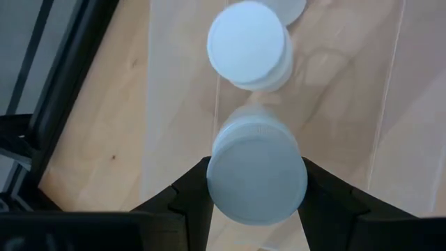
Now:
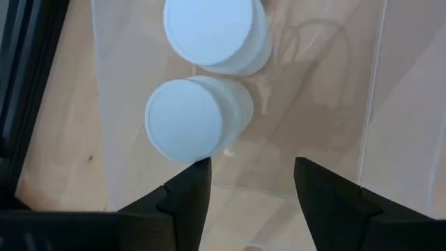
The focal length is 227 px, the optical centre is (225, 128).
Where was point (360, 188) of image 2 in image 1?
on the gripper
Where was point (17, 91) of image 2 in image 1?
[58, 91]
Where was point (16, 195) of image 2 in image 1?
[39, 187]
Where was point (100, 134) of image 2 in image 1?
[126, 135]
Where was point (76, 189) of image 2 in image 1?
[96, 185]
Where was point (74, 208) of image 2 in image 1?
[92, 202]
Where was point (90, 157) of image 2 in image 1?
[113, 157]
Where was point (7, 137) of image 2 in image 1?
[42, 131]
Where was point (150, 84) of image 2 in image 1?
[177, 94]
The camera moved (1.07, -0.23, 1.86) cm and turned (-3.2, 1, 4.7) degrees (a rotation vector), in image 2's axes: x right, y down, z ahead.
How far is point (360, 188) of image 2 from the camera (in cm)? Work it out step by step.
Match in image 1: it moves with the camera, so can't triangulate
Depth ≈ 7.1 cm
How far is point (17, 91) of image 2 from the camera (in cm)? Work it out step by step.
Match in image 1: (58, 91)
Lens distortion: small
Without the rotation = (58, 91) rotated by (3.2, -1, -4.7) degrees = (47, 92)
Disparity in x = 47 - 17 = 30 px
Pixels from centre = 47 - 225 = -178 px
Depth = (focal length · move right - pixels from centre · move ahead) / disparity = (227 · 1.07 - (-178) · 1.86) / 30 = (242.89 - (-331.08)) / 30 = 573.97 / 30 = 19.1 cm
